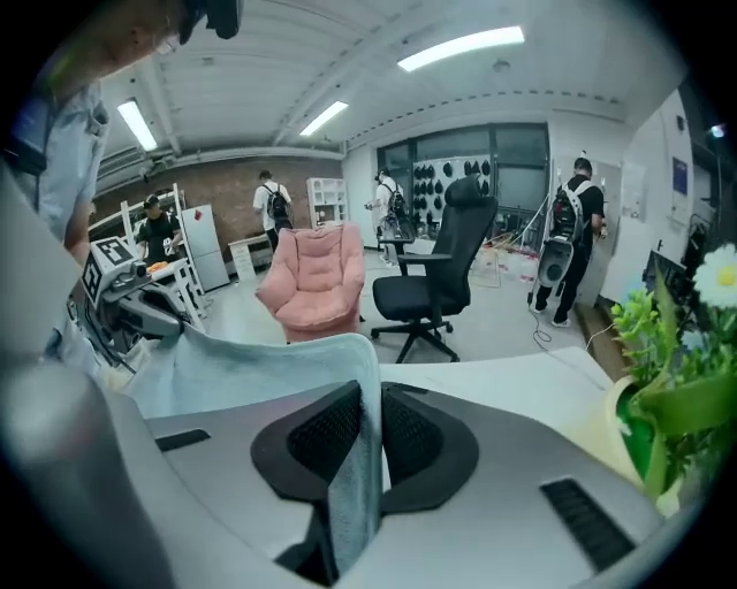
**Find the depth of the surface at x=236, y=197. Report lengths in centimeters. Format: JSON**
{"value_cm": 269.1}

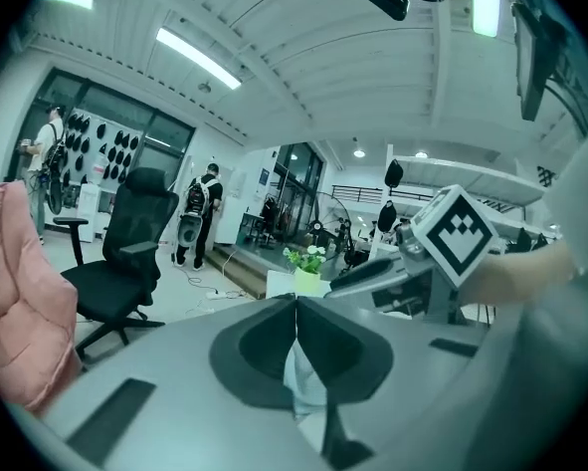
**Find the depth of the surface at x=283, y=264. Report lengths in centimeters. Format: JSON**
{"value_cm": 283.9}

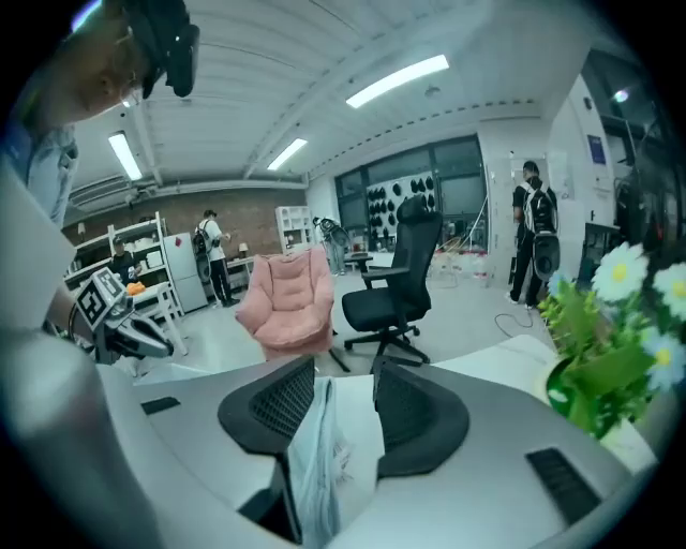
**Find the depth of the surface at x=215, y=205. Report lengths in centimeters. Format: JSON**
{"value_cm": 291.6}

